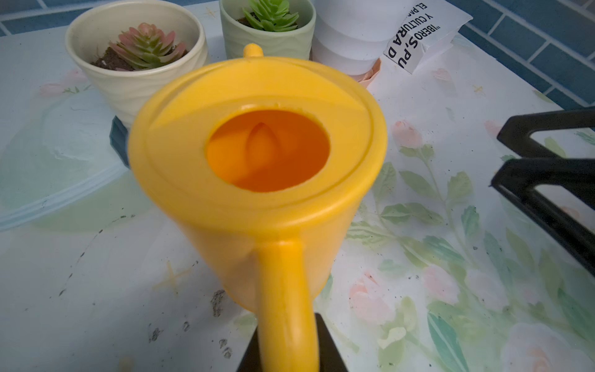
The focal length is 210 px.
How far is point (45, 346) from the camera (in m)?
0.156
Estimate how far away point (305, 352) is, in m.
0.045
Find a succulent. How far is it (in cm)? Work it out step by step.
Position in the image: (145, 47)
Endpoints: (119, 56), (174, 36)
Apparent size = √((174 − 119)² + (56 − 36)²) = 59 px
Actual size ≈ 4.7 cm
Depth = focal length × actual size / apparent size = 210 × 4.7 / 59 = 16.7 cm
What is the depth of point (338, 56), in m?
0.261
